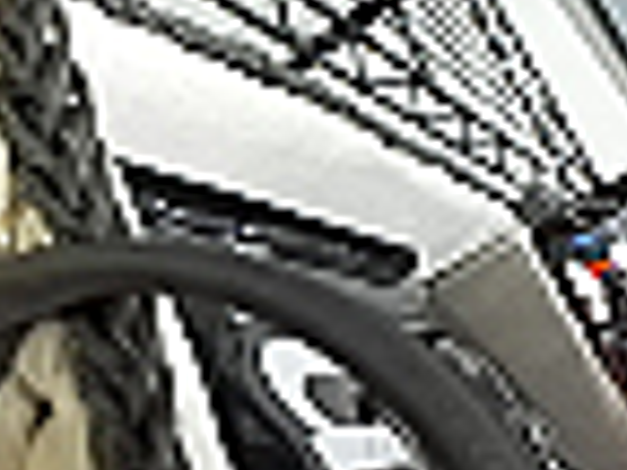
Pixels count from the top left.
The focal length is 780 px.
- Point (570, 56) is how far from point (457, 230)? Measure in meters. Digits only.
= 0.909
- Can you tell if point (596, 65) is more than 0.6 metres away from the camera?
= yes
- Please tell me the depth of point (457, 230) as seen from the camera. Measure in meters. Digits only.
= 0.405
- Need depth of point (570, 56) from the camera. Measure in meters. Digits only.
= 1.206
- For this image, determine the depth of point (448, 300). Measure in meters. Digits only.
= 0.429
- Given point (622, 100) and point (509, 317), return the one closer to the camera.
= point (509, 317)
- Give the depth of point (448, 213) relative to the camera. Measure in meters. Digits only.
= 0.393
